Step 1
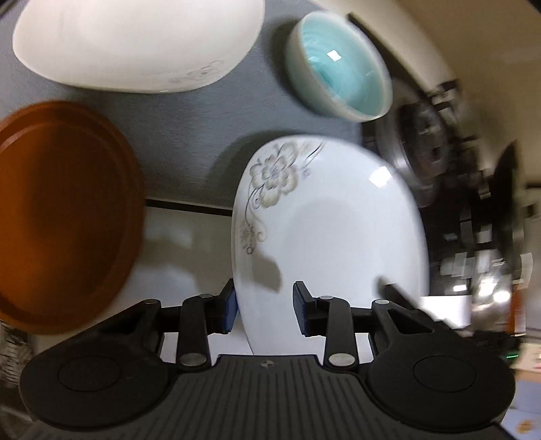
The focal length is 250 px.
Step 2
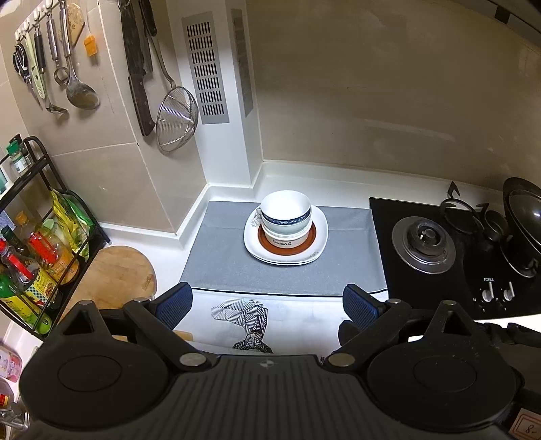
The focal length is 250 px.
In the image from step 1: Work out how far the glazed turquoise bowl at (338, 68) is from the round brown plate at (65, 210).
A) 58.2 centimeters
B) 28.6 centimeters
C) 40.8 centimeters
B) 28.6 centimeters
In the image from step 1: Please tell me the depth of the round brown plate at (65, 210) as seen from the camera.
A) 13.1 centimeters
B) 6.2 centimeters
A) 13.1 centimeters
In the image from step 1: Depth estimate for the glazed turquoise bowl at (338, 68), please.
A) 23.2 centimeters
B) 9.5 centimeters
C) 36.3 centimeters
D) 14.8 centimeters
A) 23.2 centimeters
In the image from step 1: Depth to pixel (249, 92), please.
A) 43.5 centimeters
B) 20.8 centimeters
B) 20.8 centimeters
